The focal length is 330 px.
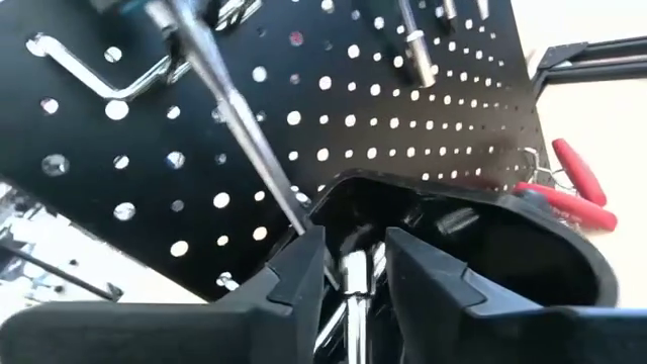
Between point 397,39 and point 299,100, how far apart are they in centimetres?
7.8

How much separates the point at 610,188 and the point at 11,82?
0.527 m

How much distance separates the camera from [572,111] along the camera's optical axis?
1.615ft

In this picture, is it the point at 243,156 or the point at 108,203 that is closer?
the point at 108,203

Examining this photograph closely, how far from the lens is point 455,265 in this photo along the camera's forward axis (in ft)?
0.245

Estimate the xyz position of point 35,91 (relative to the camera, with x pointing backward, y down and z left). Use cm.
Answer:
(-9.8, -2.8, 8.8)

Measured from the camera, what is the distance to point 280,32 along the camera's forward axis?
14.7 cm

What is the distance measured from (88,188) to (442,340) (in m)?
0.118

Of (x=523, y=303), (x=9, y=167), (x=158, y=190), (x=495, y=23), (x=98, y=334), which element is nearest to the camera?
(x=98, y=334)

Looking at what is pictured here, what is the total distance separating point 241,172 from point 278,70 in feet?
0.164

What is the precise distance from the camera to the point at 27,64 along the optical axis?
9.7cm

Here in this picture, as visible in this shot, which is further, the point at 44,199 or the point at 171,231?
the point at 171,231

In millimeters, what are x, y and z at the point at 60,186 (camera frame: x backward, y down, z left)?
(-106, 0, 87)

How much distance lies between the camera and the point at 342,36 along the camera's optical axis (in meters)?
0.168

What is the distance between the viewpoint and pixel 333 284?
6.10 inches

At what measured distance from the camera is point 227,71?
0.136 meters

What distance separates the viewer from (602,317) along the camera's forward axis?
3.4cm

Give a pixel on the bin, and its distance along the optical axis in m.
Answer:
[506,252], 0.109 m
